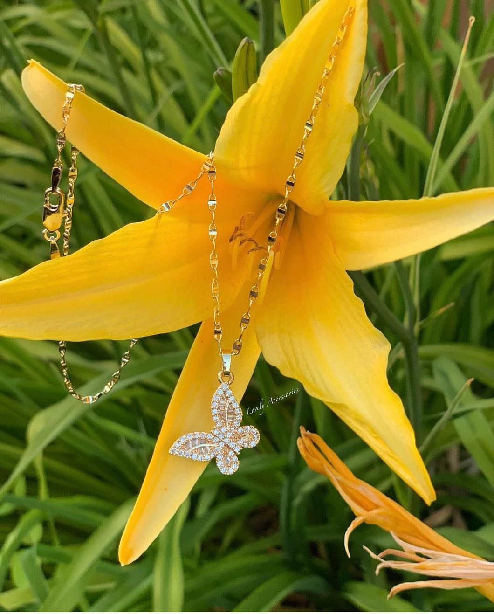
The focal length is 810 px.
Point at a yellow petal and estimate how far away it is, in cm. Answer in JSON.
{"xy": [335, 348], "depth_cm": 17.9}
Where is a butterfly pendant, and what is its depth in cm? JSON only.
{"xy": [220, 435], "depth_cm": 19.2}
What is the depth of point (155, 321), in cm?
18.8
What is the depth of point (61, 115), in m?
0.17
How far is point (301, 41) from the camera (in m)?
0.16
